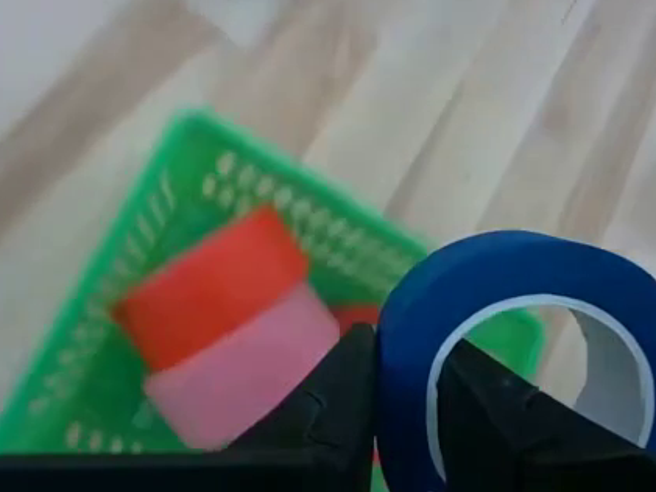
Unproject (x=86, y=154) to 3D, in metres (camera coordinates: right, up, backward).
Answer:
(-0.097, 0.037, -0.209)

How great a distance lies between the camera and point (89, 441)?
19.4 cm

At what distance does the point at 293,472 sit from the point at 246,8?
250mm

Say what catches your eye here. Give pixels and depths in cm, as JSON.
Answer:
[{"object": "blue roll", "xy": [402, 427], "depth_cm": 8.7}, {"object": "green bin", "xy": [88, 388], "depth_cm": 19.6}, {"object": "red roll", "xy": [211, 287], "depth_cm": 16.7}]

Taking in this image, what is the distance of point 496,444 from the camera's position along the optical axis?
6.2 cm

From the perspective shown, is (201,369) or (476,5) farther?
(476,5)

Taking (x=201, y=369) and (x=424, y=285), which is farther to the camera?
(x=201, y=369)

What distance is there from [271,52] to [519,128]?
6.98 inches

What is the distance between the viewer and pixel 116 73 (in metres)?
0.22

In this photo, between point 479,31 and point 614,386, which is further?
point 479,31

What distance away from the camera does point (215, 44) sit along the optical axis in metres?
0.24

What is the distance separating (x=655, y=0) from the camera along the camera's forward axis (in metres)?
0.40

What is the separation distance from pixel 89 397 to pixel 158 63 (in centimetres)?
14.1

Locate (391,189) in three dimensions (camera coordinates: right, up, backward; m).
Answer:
(0.036, 0.031, -0.279)

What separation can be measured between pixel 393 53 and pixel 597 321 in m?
0.23

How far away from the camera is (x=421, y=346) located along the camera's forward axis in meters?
0.09

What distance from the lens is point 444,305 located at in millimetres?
88

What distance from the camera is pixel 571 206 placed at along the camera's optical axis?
13.90 inches
